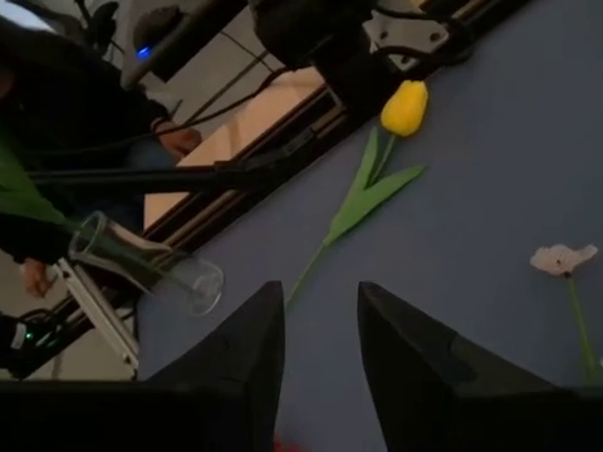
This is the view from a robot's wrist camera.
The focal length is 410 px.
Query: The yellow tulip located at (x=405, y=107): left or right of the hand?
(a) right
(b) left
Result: a
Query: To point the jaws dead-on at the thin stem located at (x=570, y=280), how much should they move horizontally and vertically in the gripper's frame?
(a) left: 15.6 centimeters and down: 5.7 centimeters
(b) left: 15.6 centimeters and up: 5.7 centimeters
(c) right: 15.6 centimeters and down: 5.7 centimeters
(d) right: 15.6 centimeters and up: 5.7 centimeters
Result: c
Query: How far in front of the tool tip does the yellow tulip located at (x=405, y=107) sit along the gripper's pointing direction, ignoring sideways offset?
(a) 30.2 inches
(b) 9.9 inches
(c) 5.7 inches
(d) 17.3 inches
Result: b
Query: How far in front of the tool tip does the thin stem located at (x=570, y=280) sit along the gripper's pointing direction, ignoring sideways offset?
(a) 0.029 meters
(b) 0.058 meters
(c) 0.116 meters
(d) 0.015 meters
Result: c
